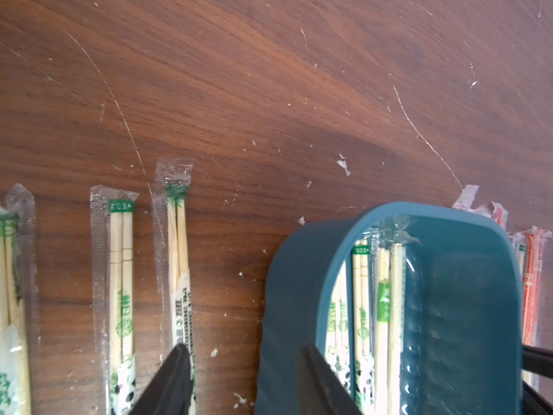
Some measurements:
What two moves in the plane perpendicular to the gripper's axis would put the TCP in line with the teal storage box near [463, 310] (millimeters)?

It's 161 mm right and 67 mm down.

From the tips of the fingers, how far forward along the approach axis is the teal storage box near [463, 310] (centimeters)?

Around 7 cm to go.

